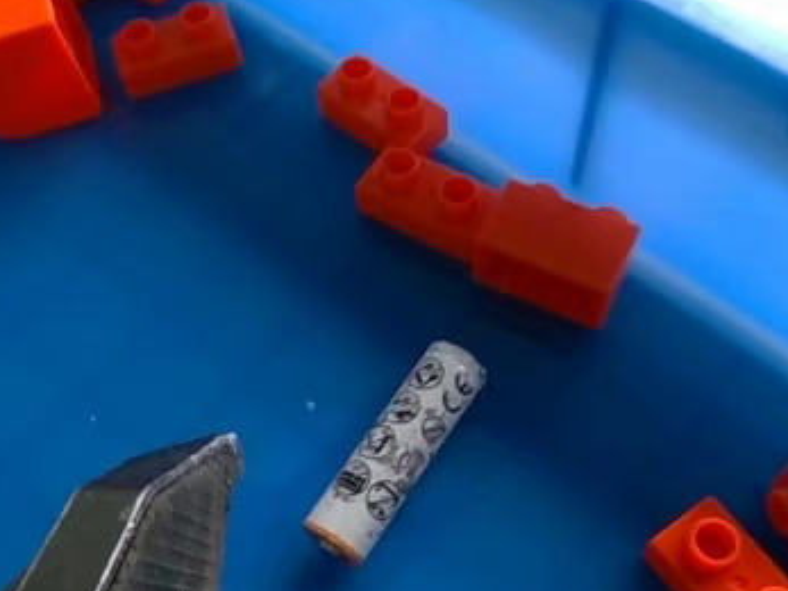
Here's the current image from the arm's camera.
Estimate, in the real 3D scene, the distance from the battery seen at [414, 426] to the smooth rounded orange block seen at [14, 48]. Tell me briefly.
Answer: My estimate is 5.1 inches.
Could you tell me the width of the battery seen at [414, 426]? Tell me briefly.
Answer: Approximately 0.5 inches.
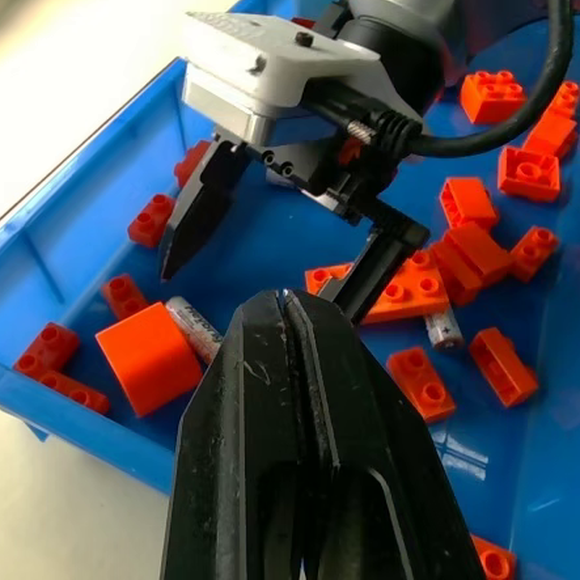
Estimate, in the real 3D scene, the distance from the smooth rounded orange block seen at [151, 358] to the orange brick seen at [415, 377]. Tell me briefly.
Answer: My estimate is 4.2 inches.
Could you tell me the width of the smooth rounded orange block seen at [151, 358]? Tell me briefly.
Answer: Approximately 1.1 inches.
